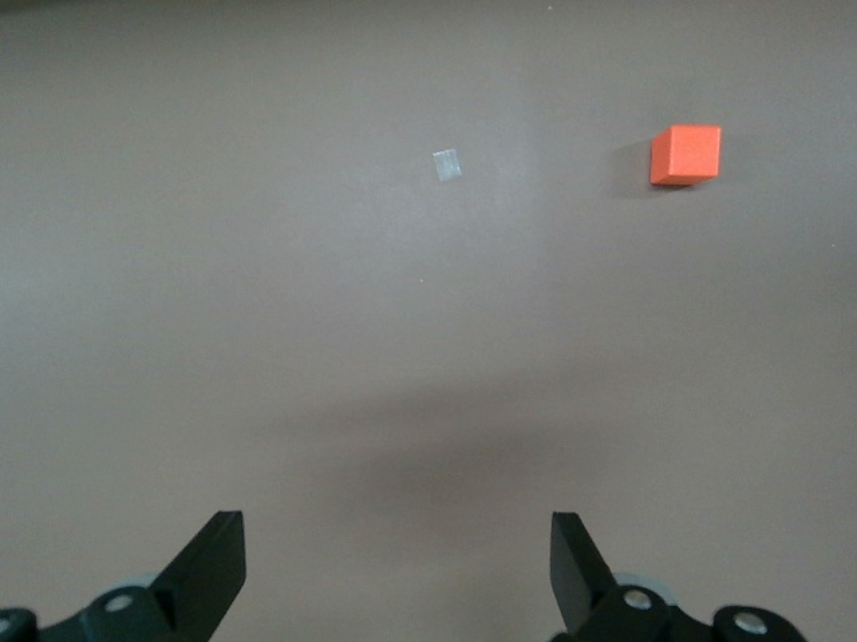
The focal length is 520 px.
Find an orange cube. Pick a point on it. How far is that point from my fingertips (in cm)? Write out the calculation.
Where the fingertips would meet: at (399, 522), depth ~ 16.4 cm
Orange cube: at (686, 150), depth ~ 51.1 cm
Forward = object depth - fingertip depth = 51.1 - 16.4 = 34.7 cm
Right of the fingertips ~ 26.2 cm
Down from the fingertips ~ -23.7 cm
Straight-line distance = sqrt(forward**2 + right**2 + down**2) = sqrt(34.7**2 + 26.2**2 + (-23.7)**2) = 49.5 cm
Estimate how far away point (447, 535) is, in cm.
59.8
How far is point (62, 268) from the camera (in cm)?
57.3
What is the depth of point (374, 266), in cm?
56.9
